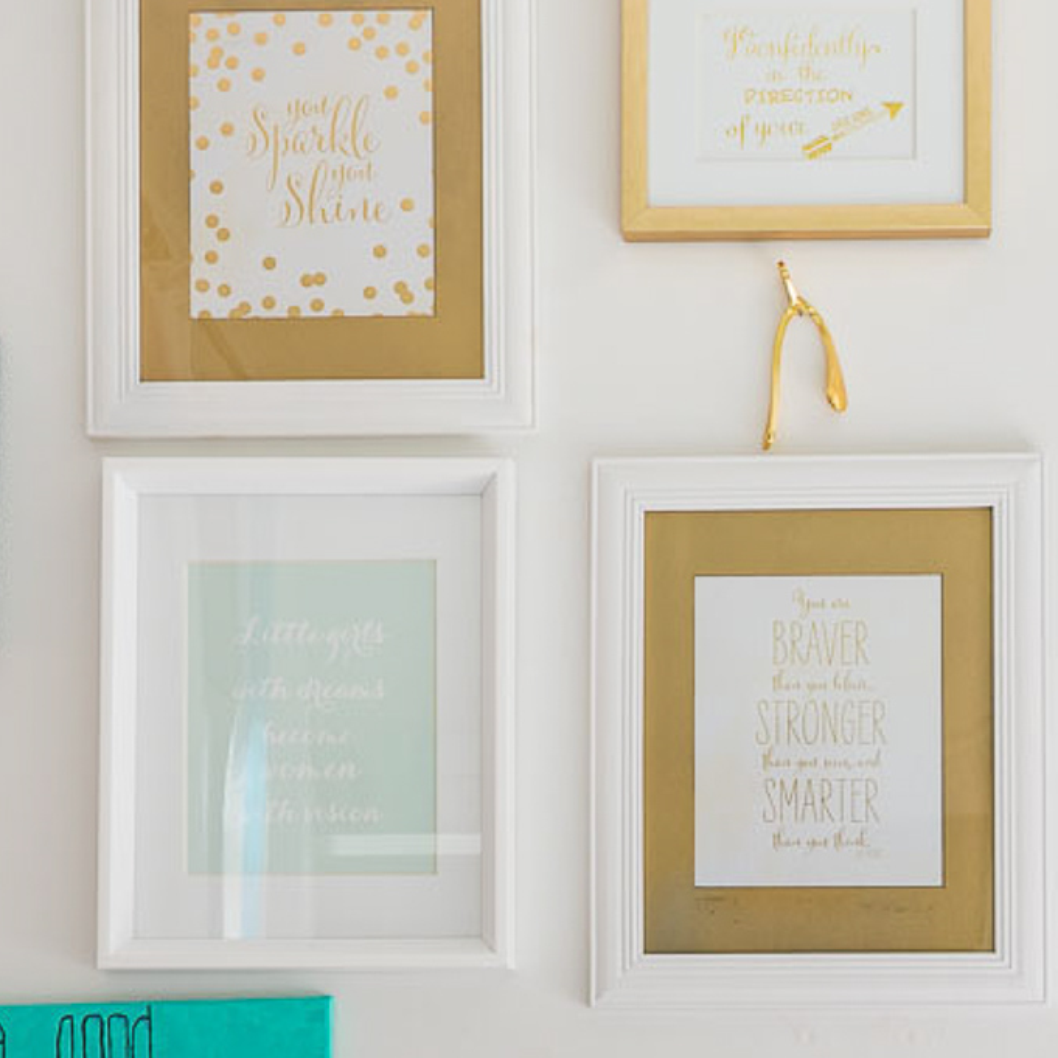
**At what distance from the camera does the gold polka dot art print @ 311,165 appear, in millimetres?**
about 2485 millimetres

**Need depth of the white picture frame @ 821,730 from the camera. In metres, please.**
about 2.469 metres

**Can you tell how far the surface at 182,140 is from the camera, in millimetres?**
about 2492 millimetres

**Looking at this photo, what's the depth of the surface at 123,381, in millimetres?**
about 2485 millimetres

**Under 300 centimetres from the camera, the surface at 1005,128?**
yes

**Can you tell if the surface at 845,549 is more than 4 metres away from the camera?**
no

